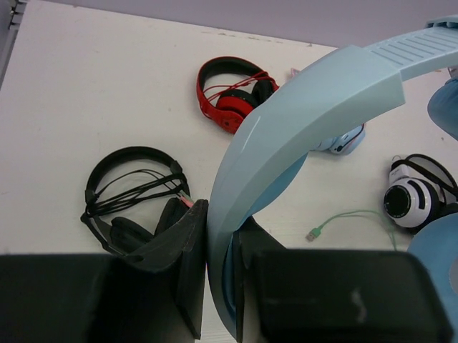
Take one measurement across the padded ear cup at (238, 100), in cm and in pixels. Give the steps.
Physical size: about 4.2 cm
Edges: (234, 111), (242, 90)
Size in the image = sqrt((242 - 234)^2 + (111 - 90)^2) = 22 px
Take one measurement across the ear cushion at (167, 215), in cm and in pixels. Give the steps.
Physical size: about 5.6 cm
Edges: (156, 227), (182, 201)
Size in the image = sqrt((182 - 156)^2 + (227 - 201)^2) = 37 px
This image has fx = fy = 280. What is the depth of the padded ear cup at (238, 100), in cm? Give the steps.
Depth = focal length * physical size / size in the image = 280 * 4.2 / 22 = 53.5 cm
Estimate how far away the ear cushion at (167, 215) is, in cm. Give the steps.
Depth = focal length * physical size / size in the image = 280 * 5.6 / 37 = 42.4 cm
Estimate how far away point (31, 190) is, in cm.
45.5
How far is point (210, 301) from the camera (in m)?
0.458
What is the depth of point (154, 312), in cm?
5.6
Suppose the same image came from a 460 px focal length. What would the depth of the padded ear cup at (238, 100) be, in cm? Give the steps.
Depth = focal length * physical size / size in the image = 460 * 4.2 / 22 = 87.8 cm
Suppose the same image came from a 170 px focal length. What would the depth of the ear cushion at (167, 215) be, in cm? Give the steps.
Depth = focal length * physical size / size in the image = 170 * 5.6 / 37 = 25.7 cm
